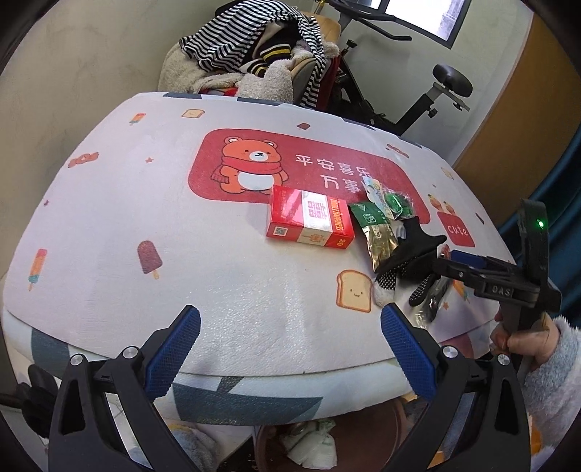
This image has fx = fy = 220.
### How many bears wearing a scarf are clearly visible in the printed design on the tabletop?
There is one bear wearing a scarf.

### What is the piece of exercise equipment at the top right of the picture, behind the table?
It looks like an exercise bike with a black seat.

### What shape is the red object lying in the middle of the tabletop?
A rectangular block

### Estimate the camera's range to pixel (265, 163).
11.8in.

